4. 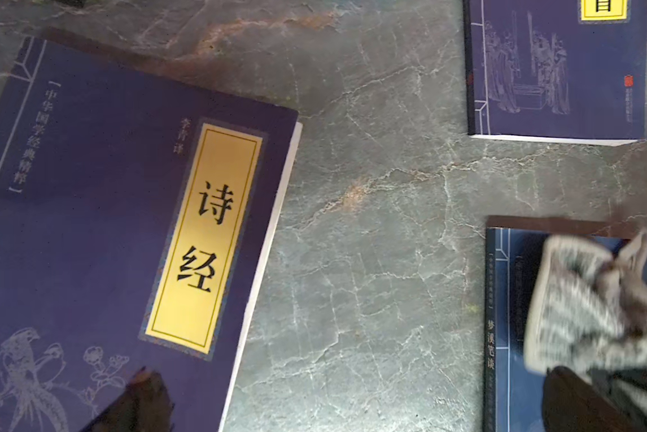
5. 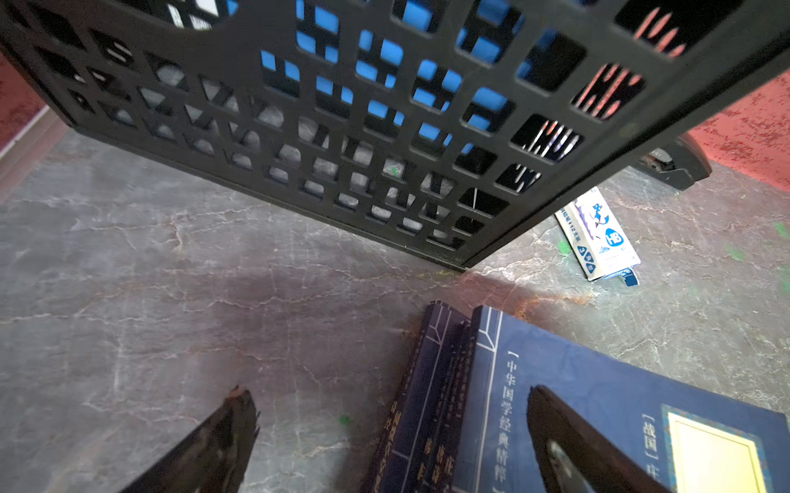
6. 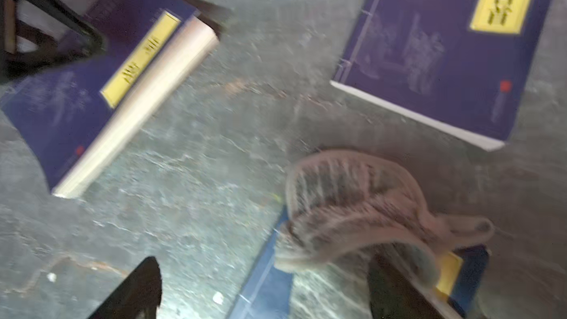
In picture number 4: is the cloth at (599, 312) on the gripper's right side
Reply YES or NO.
YES.

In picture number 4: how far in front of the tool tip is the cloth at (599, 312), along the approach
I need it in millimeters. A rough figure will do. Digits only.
103

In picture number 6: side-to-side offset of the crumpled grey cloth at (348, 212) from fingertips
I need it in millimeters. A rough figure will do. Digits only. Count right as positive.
+53

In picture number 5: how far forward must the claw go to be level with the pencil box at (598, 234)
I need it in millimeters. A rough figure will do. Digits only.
152

